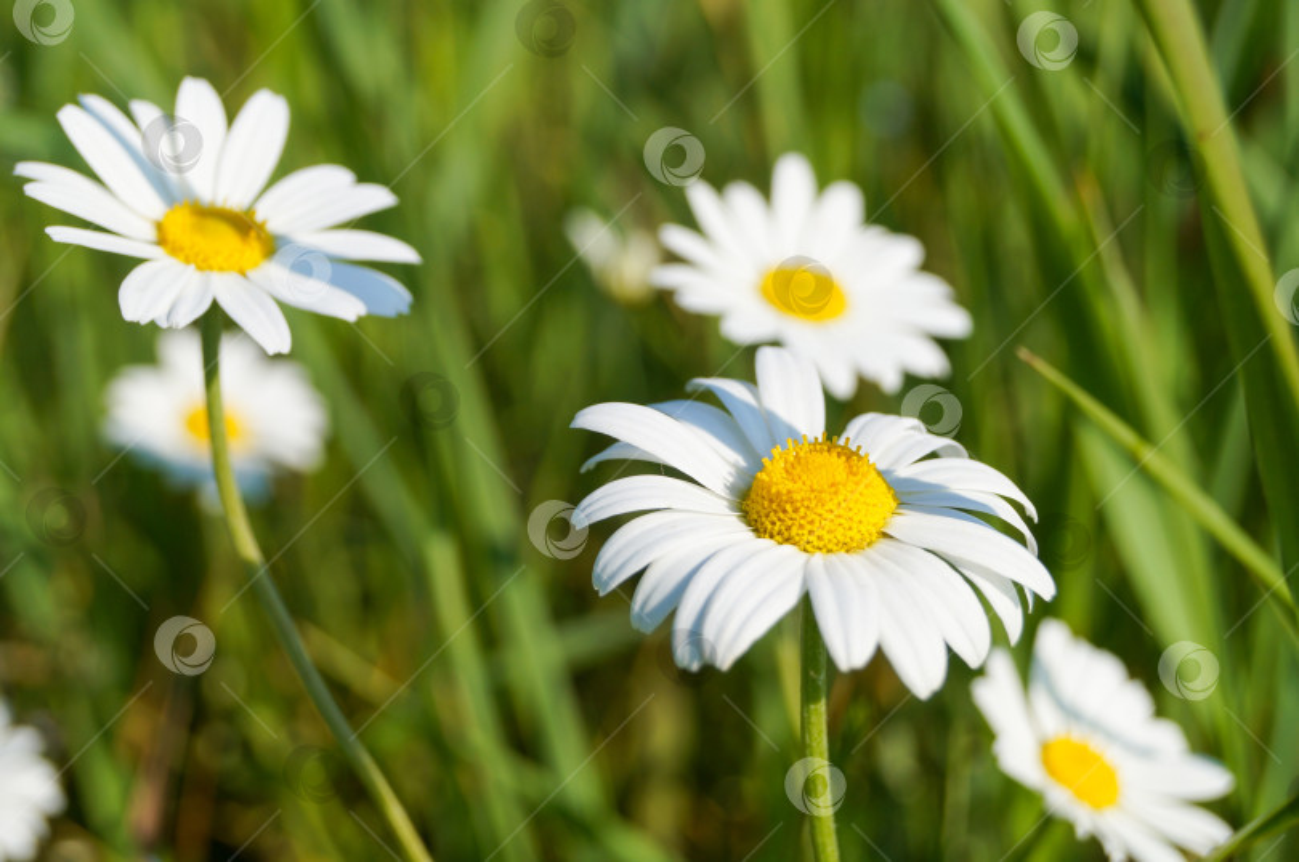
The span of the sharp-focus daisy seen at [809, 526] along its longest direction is 4.8 cm.
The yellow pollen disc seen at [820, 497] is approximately 1.5 cm in width.
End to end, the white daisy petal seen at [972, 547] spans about 1.7 cm.
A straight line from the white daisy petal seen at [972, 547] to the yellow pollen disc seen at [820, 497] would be 1.6 cm long.
